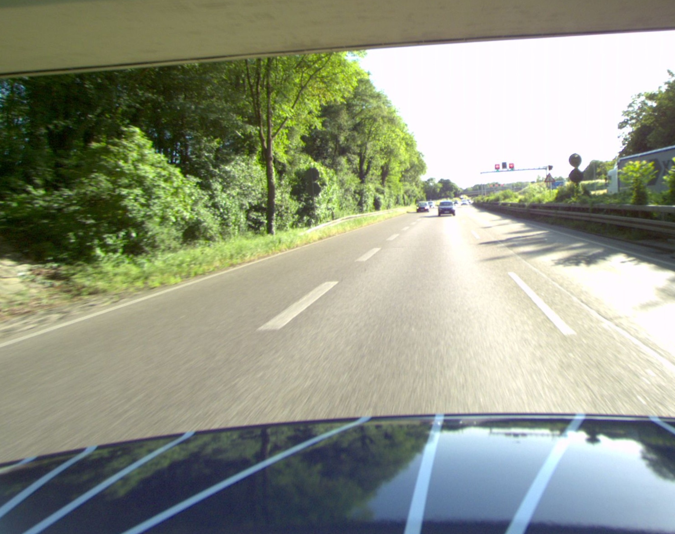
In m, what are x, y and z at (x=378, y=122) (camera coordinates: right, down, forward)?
(4.11, -14.05, 39.65)

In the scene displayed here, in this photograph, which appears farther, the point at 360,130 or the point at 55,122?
the point at 360,130

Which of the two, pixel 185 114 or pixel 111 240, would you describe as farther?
pixel 185 114

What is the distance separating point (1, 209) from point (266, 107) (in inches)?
395

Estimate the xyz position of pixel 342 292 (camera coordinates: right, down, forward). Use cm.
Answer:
(18, 47, 831)

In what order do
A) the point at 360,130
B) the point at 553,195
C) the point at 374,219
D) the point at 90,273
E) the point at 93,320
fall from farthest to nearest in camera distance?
the point at 360,130
the point at 374,219
the point at 553,195
the point at 90,273
the point at 93,320

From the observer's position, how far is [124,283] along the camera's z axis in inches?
482

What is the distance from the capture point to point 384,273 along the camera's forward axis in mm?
10078

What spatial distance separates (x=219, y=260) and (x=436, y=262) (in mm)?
6154

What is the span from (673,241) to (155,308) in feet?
40.4

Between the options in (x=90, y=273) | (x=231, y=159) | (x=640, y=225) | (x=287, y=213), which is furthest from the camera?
(x=287, y=213)

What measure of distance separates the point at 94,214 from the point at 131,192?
1.07 m

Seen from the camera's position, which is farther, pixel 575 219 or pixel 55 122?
pixel 575 219

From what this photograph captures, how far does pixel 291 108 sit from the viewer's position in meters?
22.4

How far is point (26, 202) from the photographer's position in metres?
14.1

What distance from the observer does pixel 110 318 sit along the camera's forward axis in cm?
803

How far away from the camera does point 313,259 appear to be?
13.4 metres

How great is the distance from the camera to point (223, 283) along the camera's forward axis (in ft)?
33.8

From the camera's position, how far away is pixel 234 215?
19.0 metres

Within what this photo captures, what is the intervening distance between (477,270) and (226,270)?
21.8ft

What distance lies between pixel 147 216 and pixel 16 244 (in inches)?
116

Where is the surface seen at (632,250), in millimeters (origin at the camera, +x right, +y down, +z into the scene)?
(8624, -355, 10647)

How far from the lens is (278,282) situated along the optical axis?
991 centimetres
